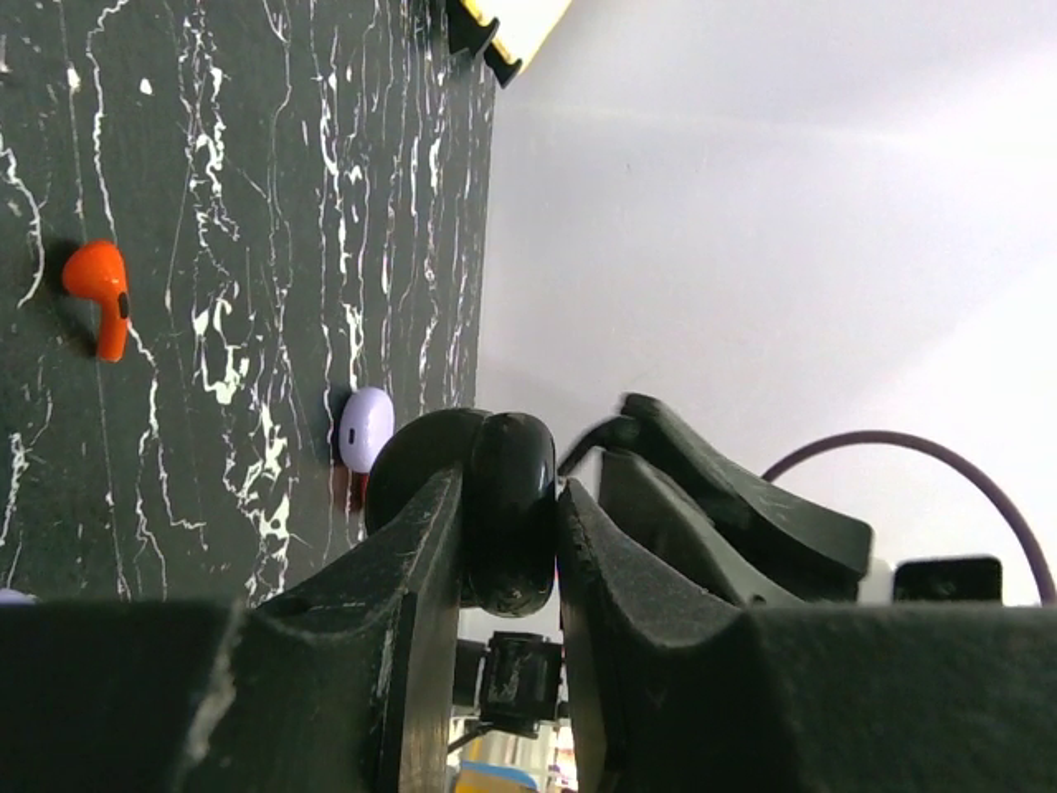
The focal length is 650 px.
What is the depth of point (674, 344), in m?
0.775
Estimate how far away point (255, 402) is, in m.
0.264
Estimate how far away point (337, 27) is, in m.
0.299
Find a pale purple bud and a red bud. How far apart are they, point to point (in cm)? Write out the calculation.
Pale purple bud: pixel (364, 427), depth ≈ 35.6 cm
Red bud: pixel (99, 298), depth ≈ 16.2 cm
Offset in the image plane ≈ 4.6 cm
Depth offset = 35.6 - 16.2 = 19.4 cm
Distance = √(offset in the image plane² + depth offset²) = √(4.6² + 19.4²) = 19.9 cm
